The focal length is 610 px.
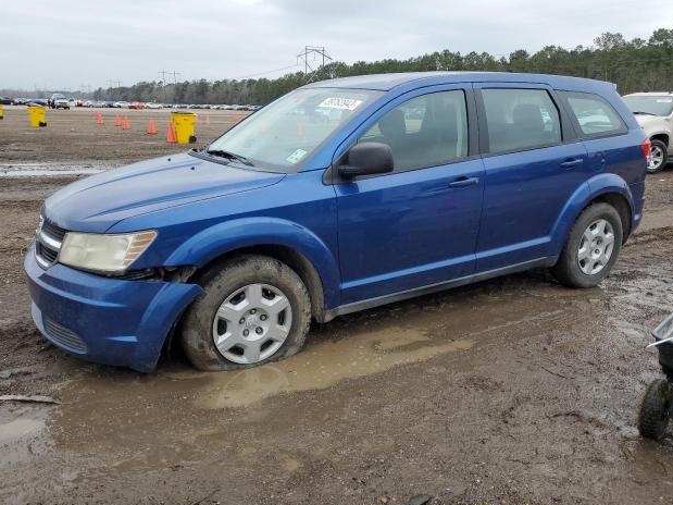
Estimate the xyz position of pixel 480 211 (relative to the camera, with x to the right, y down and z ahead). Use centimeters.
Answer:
(105, -30, 447)

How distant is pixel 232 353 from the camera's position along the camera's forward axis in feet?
12.3

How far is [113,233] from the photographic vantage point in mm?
3318

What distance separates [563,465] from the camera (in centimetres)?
290

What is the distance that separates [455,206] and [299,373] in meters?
1.61

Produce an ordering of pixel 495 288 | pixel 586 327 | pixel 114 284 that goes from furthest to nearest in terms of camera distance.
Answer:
pixel 495 288 > pixel 586 327 > pixel 114 284

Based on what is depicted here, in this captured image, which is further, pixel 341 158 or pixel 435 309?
pixel 435 309

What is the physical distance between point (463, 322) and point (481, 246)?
59 cm

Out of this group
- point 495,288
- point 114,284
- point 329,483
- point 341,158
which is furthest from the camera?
point 495,288

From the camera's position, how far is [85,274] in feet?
11.1

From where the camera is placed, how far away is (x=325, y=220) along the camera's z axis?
382cm

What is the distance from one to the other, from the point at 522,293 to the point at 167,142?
57.5 feet

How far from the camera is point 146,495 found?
2640 mm

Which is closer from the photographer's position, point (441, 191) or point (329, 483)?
point (329, 483)

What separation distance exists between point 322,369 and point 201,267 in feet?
3.28

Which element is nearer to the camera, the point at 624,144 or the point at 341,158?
the point at 341,158

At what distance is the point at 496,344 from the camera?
4.28 metres

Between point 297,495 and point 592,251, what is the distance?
3.79 meters

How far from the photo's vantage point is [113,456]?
9.58 ft

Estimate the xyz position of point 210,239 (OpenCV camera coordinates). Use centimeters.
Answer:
(-71, -7, 345)

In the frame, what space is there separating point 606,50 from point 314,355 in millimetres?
75203

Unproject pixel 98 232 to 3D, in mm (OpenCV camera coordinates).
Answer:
(-1306, -110, 3343)

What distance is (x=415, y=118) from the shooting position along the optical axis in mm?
4312
